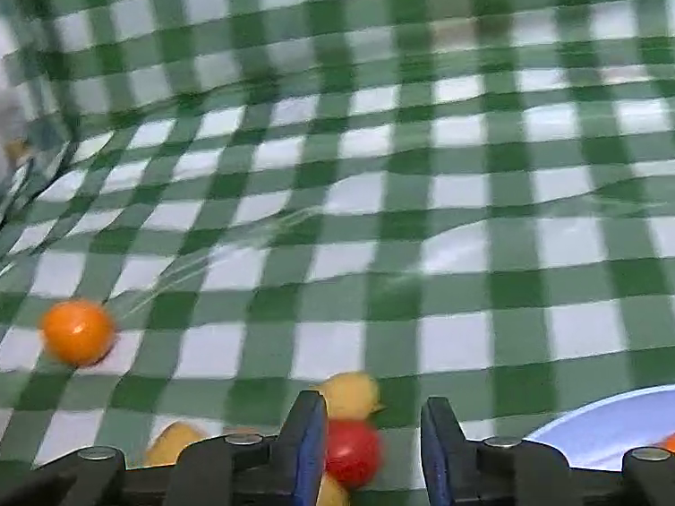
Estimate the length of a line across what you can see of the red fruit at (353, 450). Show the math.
Physical size ~ 2.7 cm
Edge pixels: (352, 488), (355, 420)
Apparent size = sqrt((355 - 352)**2 + (488 - 420)**2) = 68 px
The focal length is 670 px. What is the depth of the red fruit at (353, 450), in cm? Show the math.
Distance = focal length * physical size / apparent size = 670 * 2.7 / 68 = 26.6 cm
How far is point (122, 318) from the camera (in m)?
0.348
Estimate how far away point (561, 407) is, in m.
0.265
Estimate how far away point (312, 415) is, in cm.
12.0
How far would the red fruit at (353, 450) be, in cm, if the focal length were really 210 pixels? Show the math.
Distance = focal length * physical size / apparent size = 210 * 2.7 / 68 = 8.3 cm
